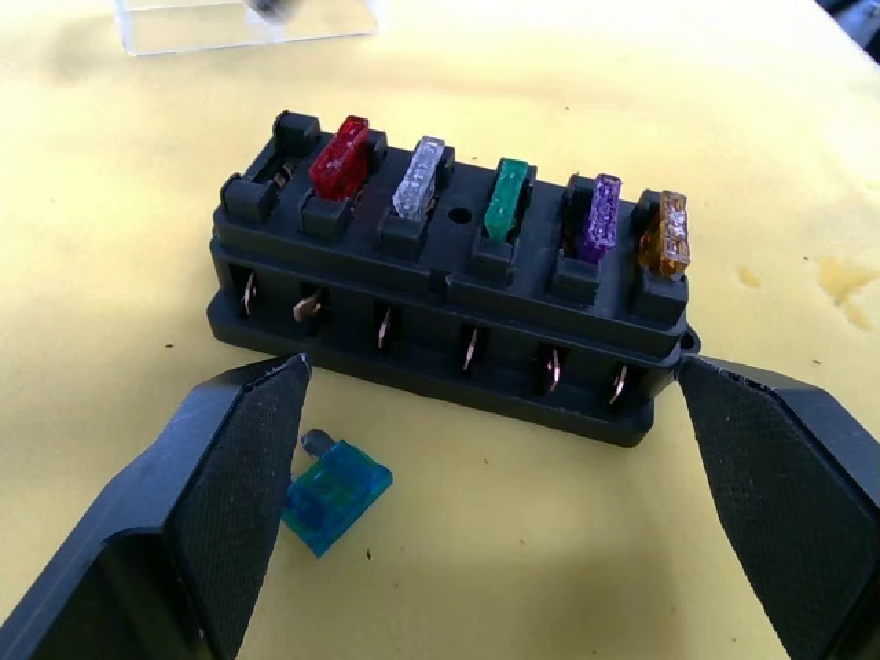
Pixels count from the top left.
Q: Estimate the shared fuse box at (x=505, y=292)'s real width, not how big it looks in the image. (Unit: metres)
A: About 0.053 m, judging by the image.
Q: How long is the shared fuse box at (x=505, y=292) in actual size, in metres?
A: It comes to about 0.092 m.
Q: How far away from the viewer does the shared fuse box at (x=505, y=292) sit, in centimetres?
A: It's roughly 10.1 cm from the lens.
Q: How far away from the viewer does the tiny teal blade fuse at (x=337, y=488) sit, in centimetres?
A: The camera is 9.9 cm from the tiny teal blade fuse at (x=337, y=488).
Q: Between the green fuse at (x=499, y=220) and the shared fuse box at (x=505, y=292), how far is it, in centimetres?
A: 1.4 cm
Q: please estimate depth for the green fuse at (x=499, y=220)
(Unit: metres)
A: I'd estimate 0.102 m.
